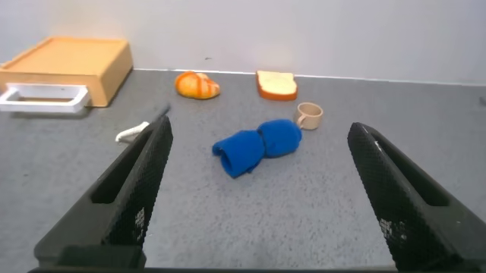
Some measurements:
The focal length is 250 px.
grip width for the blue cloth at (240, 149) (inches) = 3.0
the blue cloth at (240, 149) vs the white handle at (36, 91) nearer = blue cloth
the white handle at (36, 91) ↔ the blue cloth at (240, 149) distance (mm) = 437
